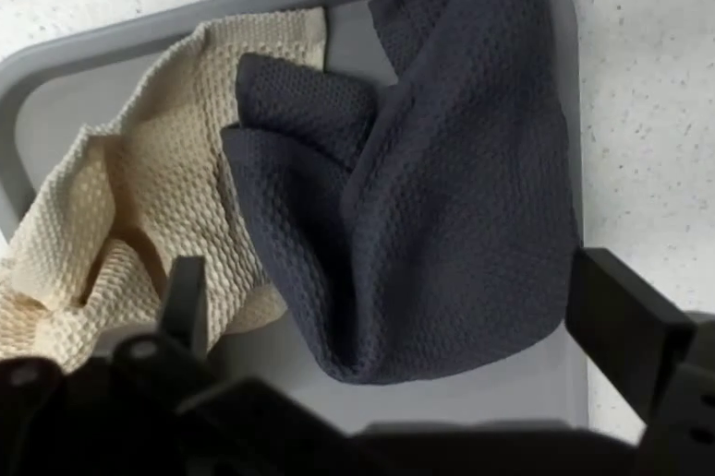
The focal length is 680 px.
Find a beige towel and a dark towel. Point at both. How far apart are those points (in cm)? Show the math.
Beige towel: pixel (133, 208), depth ≈ 33.3 cm
Dark towel: pixel (405, 179), depth ≈ 30.7 cm
Gap across the image ≈ 12.9 cm
Depth gap = 33.3 − 30.7 = 2.6 cm
Total distance = √(gap across the image² + depth gap²) = √(12.9² + 2.6²) = 13.2 cm
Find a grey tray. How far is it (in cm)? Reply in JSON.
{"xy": [59, 87], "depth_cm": 33.4}
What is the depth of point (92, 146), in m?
0.307
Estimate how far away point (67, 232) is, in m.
0.294
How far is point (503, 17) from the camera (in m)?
0.305
